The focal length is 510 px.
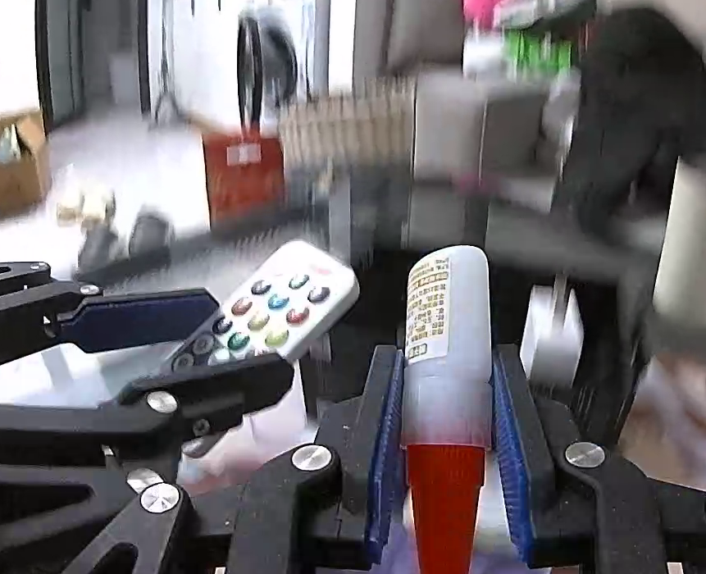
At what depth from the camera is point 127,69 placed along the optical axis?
2.925 meters

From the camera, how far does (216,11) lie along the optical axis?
214.2 cm

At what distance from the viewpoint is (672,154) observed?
2.409ft

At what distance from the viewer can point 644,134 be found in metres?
0.783

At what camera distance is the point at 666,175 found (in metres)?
0.732

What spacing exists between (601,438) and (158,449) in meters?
0.204

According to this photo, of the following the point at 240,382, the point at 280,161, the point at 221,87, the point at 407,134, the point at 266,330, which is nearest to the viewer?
the point at 240,382

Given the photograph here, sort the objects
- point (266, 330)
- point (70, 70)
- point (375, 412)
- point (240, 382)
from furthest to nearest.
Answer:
point (70, 70), point (266, 330), point (240, 382), point (375, 412)

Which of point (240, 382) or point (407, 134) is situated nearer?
point (240, 382)

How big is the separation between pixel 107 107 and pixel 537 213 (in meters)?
3.374

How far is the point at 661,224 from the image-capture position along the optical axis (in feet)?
2.348

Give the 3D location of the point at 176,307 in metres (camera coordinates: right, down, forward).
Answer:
(-0.060, 0.008, 0.163)

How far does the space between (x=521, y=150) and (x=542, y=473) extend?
986mm

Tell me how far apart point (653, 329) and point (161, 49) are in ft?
10.105

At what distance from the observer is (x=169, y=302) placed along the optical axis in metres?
0.161

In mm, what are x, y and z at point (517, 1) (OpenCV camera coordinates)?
(432, -789, 1173)

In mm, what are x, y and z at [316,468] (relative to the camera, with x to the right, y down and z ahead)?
(-7, 30, 79)

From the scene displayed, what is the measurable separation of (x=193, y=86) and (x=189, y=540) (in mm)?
2910

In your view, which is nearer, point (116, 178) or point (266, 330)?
point (266, 330)

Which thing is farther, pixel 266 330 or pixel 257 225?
pixel 257 225

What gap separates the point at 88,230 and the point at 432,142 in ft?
4.011

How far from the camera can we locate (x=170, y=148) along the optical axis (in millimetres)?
2373

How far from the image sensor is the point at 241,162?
149.9 cm
